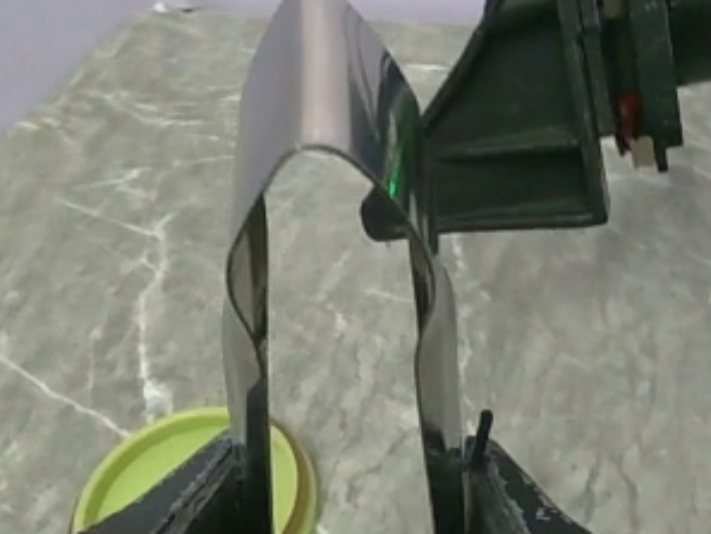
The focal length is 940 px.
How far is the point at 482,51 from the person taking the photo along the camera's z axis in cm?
26.9

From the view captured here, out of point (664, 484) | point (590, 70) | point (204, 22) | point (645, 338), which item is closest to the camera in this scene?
point (590, 70)

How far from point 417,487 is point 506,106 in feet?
0.655

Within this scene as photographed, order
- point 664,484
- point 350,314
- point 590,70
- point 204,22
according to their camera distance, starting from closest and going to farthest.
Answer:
point 590,70 < point 664,484 < point 350,314 < point 204,22

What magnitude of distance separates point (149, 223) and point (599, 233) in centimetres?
27.8

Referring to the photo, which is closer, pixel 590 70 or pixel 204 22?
pixel 590 70

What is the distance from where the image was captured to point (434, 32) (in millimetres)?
701

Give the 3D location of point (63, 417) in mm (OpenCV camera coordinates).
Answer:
(-153, 79, 492)

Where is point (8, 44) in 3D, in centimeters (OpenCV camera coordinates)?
(-25.8, -16.5, 72.5)

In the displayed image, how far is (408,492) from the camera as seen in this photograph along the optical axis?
41.0 cm

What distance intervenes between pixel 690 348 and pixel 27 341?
1.190ft

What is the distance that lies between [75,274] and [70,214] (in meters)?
0.065

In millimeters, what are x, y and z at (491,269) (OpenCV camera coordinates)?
(73, 2, 502)

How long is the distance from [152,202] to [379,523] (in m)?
0.300

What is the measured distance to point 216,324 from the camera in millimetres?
518

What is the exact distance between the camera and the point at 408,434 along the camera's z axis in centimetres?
43.4

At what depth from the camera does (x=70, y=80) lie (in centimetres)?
76.8

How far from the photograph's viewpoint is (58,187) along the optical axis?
65.6 cm

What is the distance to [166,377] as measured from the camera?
0.496 metres

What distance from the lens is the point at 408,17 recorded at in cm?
78.2

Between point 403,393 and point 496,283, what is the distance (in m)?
0.085

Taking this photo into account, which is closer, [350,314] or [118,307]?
[350,314]

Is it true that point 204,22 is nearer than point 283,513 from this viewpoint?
No
